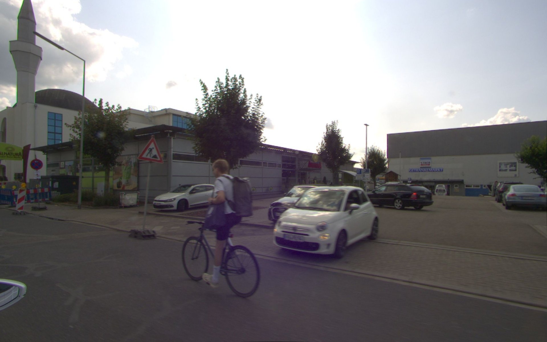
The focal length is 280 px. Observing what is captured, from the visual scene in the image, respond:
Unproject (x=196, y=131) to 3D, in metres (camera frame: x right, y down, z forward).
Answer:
(-3.82, -2.13, 13.85)

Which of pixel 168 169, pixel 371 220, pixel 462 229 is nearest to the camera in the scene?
pixel 371 220

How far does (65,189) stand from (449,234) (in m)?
27.1

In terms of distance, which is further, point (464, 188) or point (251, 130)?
point (464, 188)

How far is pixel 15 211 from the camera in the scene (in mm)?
13901

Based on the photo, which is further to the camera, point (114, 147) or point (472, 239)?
point (114, 147)

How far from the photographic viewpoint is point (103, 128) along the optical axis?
17.8 m

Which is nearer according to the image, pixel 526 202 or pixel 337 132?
pixel 526 202

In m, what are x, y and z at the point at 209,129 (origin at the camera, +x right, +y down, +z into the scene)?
(-2.99, -2.08, 12.99)

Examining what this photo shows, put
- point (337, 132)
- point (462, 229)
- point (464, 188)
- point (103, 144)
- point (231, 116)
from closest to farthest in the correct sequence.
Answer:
point (462, 229)
point (231, 116)
point (103, 144)
point (337, 132)
point (464, 188)

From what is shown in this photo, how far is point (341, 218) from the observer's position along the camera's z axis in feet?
20.2

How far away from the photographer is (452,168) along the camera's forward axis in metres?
54.4

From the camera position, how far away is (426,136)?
186 feet

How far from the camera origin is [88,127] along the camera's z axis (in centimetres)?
1771

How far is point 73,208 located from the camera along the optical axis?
15902 millimetres

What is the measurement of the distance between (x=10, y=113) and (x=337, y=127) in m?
46.9

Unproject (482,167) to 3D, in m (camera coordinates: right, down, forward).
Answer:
(38.63, -1.53, 51.75)

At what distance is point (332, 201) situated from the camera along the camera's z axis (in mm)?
8614

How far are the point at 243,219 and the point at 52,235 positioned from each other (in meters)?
7.49

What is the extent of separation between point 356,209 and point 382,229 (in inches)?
137

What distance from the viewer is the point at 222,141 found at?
510 inches

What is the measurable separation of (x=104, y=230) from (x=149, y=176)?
12827 mm

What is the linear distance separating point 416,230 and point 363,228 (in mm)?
3239
